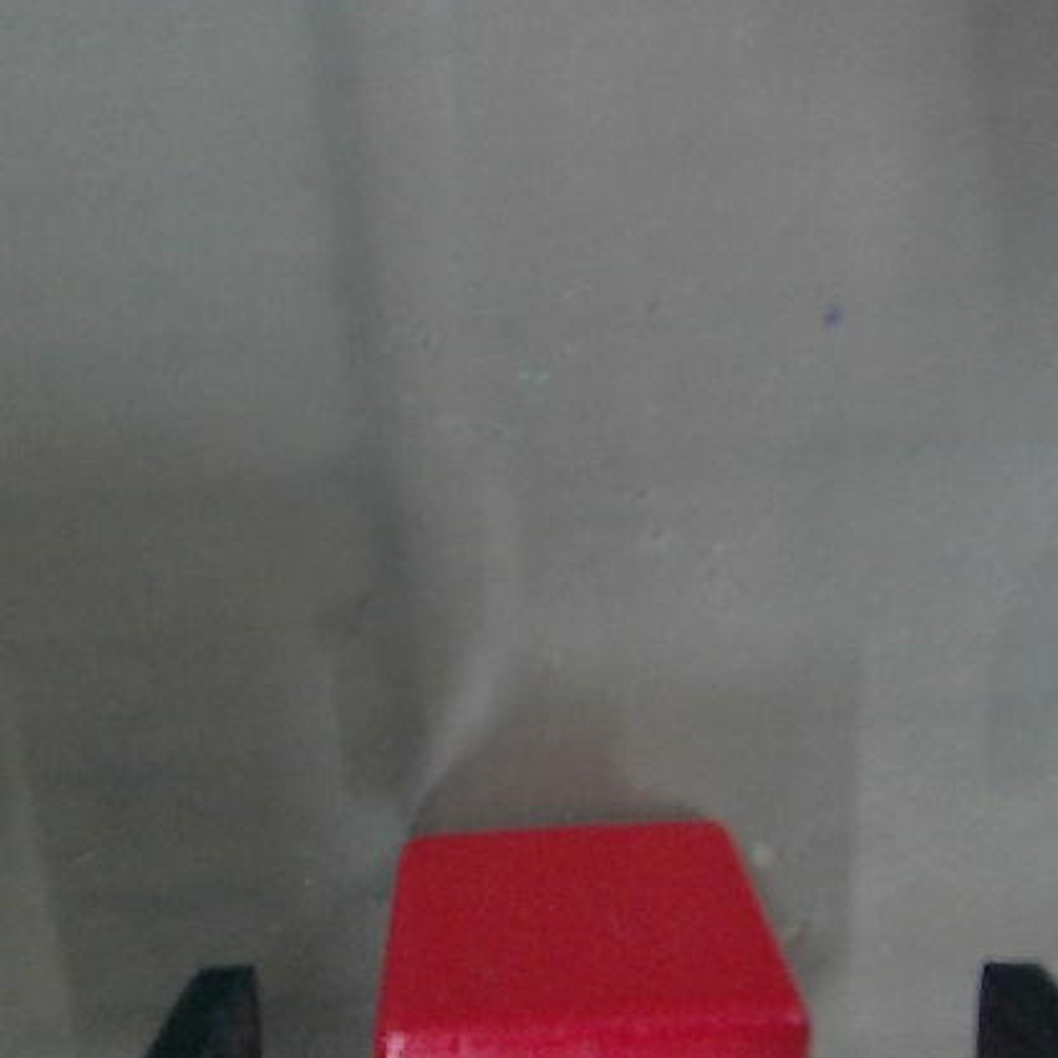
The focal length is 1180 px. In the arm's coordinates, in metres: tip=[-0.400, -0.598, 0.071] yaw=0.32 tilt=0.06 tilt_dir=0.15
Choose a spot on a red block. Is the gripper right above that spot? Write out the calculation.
Red block: pixel (593, 1013)
Where the gripper would land: (626, 986)
Gap right in the picture ~ -0.004 m
Gap up in the picture ~ -0.003 m
Picture right, in the arm's axes = (cos(yaw), sin(yaw)) = (cos(0.32), sin(0.32)) = (0.949, 0.315)
Picture up, in the arm's axes = (-sin(yaw), cos(yaw)) = (-0.315, 0.949)
Move = gap right * picture right + gap up * picture up = -0.004 * (0.949, 0.315) + (-0.003) * (-0.315, 0.949) = (-0.003, -0.004) m
Goal = tip + move = (-0.400, -0.598) + (-0.003, -0.004) = (-0.403, -0.602) m
Length of the move = sqrt((-0.003)**2 + (-0.004)**2) = 0.005 m
Lined up (within 0.02 m)? 0.005 < 0.02, so yes
